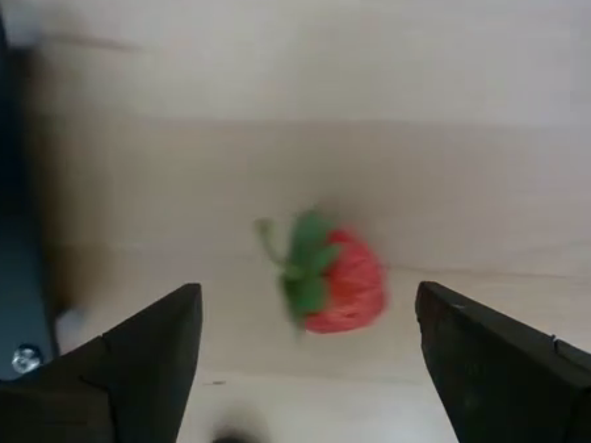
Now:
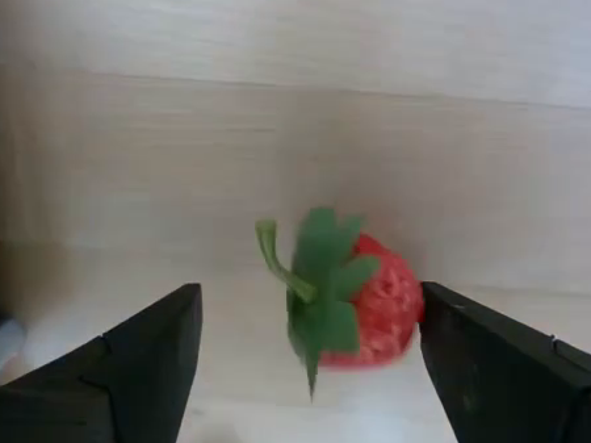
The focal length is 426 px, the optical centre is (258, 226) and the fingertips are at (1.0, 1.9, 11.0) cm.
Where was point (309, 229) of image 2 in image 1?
[300, 226]
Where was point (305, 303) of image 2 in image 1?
[294, 281]
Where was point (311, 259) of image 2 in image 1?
[299, 248]
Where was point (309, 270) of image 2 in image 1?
[298, 257]
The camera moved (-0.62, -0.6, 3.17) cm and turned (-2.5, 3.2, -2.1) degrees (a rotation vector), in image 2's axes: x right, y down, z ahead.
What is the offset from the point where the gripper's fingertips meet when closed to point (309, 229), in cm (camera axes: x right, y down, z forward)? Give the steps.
In image 1: (300, 226)
Lens distortion: small
Corrected for the turn = (300, 226) rotated by (2.5, -3.2, 2.1) degrees = (276, 209)
Disparity in x = 276 - 309 = -33 px
Pixels from centre = 276 - 258 = 18 px
Depth = (focal length * move right - pixels from centre * move ahead) / disparity = (426 * (-0.62) - 18 * 3.17) / (-33) = (-264.12 - 57.06) / (-33) = -321.18 / (-33) = 9.7 cm
Right of the camera = (x - centre x) * depth / focal length = (309 - 258) * 9.7 / 426 = 1.2 cm
Down from the camera = (y - centre y) * depth / focal length = (229 - 226) * 9.7 / 426 = 0.1 cm
From the fingertips = (right, down, depth) - fingertips = (1.2, 0.1, 9.7) - (1.0, 1.9, 11.0) = (0.2, -1.8, -1.3) cm
Is that point where the fingertips would close? no
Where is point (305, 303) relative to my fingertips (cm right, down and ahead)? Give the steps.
In image 1: (294, 281)
Lens distortion: small
Corrected for the turn = (294, 281) rotated by (2.5, -3.2, 2.1) degrees = (268, 263)
Disparity in y = 263 - 303 = -40 px
Pixels from centre = 263 - 226 = 37 px
Depth = (focal length * move down - pixels from centre * move ahead) / disparity = (426 * (-0.6) - 37 * 3.17) / (-40) = (-255.6 - 117.29) / (-40) = -372.89 / (-40) = 9.3 cm
Right of the camera = (x - centre x) * depth / focal length = (305 - 258) * 9.3 / 426 = 1.0 cm
Down from the camera = (y - centre y) * depth / focal length = (303 - 226) * 9.3 / 426 = 1.7 cm
From the fingertips = (right, down, depth) - fingertips = (1.0, 1.7, 9.3) - (1.0, 1.9, 11.0) = (0.0, -0.2, -1.7) cm
Is that point where the fingertips would close? yes
